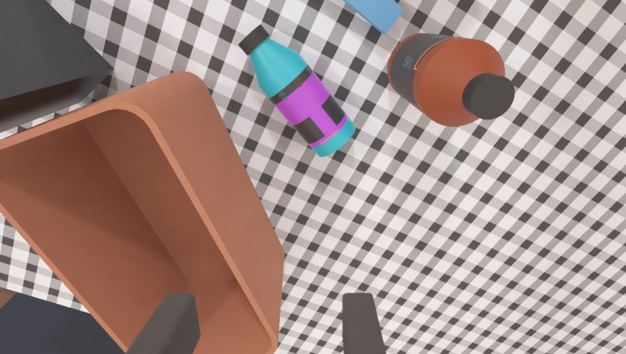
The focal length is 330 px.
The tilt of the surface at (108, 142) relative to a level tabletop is 0°.
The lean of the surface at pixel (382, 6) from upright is 90°.
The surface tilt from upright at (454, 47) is 34°.
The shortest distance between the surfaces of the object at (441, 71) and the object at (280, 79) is 2.3 inches.
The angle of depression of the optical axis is 64°.
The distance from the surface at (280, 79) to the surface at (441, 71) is 5.7 inches.
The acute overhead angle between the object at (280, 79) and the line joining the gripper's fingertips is 53°.
